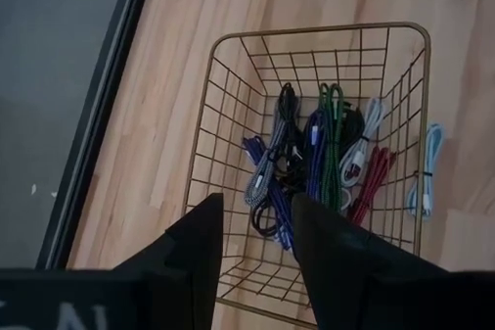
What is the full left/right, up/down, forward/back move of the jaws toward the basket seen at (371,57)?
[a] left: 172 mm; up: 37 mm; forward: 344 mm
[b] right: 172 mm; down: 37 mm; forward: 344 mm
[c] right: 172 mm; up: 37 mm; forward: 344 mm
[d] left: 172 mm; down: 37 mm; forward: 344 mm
[c] right: 172 mm; up: 37 mm; forward: 344 mm

